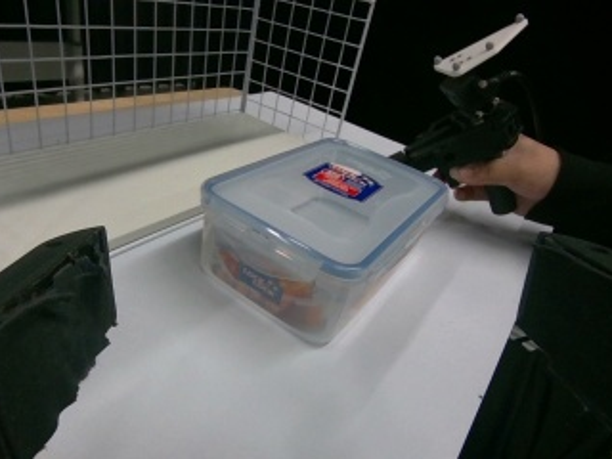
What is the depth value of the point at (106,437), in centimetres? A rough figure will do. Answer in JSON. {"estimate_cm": 18}
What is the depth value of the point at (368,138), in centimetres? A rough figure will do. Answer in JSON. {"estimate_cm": 65}
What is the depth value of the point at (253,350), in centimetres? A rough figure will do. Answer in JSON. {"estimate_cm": 25}
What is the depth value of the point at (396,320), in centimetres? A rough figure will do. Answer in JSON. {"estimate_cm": 30}
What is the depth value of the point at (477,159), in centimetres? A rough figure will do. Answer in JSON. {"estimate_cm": 39}
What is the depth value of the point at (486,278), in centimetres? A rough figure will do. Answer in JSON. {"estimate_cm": 38}
